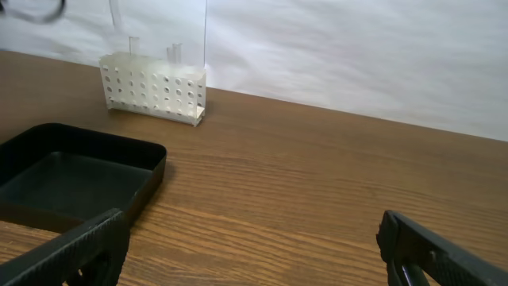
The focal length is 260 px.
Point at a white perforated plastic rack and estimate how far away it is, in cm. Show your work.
Location: (154, 86)
Edges: (101, 68), (204, 88)
Apparent span = √((204 - 101)² + (88 - 68)²) = 105 px
Actual span ≈ 18.7 cm
Distance = focal length × actual span / apparent span = 260 × 18.7 / 105 = 46.3 cm
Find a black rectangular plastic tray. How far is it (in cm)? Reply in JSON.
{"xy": [78, 171], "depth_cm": 34.7}
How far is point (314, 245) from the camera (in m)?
0.301
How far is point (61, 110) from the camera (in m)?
0.474
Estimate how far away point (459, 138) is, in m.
0.594
